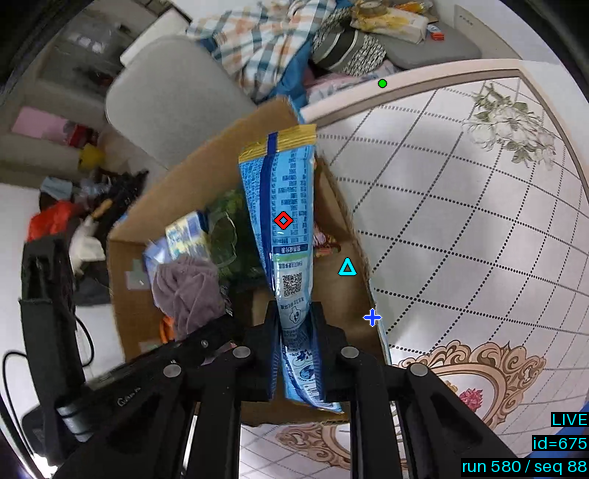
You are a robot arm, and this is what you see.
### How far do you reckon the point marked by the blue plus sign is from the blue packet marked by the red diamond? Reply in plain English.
Going straight from the point marked by the blue plus sign to the blue packet marked by the red diamond covers 0.156 m.

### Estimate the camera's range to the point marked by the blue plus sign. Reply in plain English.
The point marked by the blue plus sign appears at a camera distance of 0.205 m.

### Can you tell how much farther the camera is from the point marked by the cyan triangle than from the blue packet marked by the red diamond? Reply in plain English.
The additional distance from the camera to the point marked by the cyan triangle, beyond the blue packet marked by the red diamond, is 0.122 m.

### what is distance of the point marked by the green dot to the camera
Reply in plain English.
Seen from the camera, the point marked by the green dot lies at a depth of 0.215 m.

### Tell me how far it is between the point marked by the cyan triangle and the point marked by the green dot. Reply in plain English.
In the real scene, the point marked by the cyan triangle and the point marked by the green dot are separated by 0.237 m, point to point.

